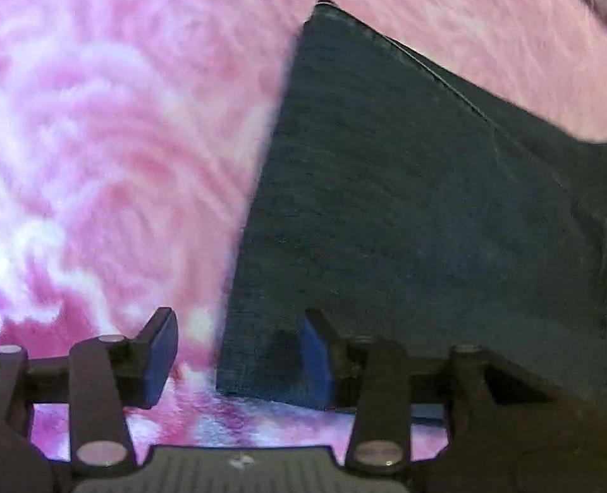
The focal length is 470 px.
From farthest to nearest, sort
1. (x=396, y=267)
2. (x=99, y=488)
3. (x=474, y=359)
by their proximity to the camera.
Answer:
(x=396, y=267) > (x=474, y=359) > (x=99, y=488)

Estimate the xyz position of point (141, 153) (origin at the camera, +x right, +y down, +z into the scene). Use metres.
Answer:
(-0.068, -0.039, 0.187)

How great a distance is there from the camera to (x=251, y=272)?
0.189 metres

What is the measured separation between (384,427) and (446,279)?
0.585ft

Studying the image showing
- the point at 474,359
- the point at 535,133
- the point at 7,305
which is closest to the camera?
the point at 474,359

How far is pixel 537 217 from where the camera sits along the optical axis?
0.995ft

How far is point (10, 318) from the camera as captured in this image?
14.1 centimetres

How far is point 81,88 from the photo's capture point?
0.590 feet

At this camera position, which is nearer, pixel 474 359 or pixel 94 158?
pixel 474 359

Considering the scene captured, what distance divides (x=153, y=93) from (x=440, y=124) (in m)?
0.166

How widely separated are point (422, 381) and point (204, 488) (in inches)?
2.23

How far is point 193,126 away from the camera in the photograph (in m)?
0.205

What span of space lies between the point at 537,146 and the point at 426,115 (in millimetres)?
126

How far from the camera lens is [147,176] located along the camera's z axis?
0.186m

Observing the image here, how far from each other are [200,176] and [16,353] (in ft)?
0.416

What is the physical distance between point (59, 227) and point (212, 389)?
0.280 feet

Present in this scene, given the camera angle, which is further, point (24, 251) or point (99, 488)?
point (24, 251)

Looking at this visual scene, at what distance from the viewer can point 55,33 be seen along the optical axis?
18.0 centimetres

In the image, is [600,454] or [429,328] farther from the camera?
[429,328]

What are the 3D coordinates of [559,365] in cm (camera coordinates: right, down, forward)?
(17.4, 8.2, 27.7)

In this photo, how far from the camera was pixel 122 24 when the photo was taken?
200 mm

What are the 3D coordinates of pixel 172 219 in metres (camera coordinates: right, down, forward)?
(-0.053, -0.011, 0.186)

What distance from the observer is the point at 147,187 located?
7.25 inches
